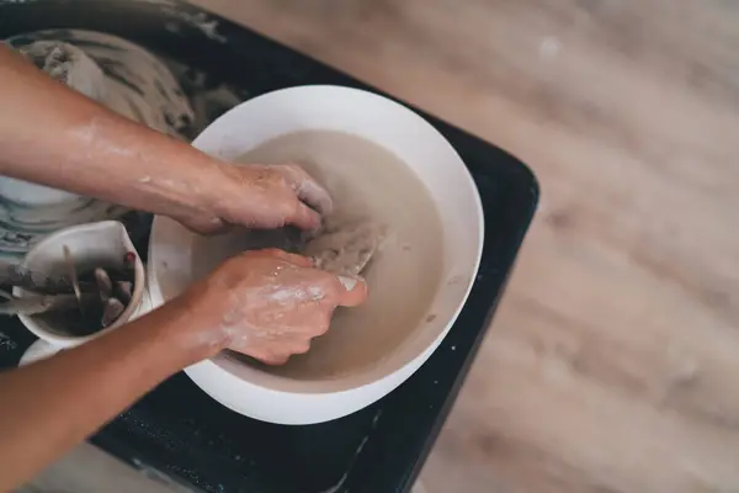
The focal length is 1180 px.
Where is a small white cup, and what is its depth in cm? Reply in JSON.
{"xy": [84, 256], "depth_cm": 101.5}
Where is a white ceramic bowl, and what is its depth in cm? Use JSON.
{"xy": [455, 249], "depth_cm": 110.4}
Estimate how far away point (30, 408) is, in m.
0.814
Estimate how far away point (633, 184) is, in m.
1.473
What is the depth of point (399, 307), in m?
1.103
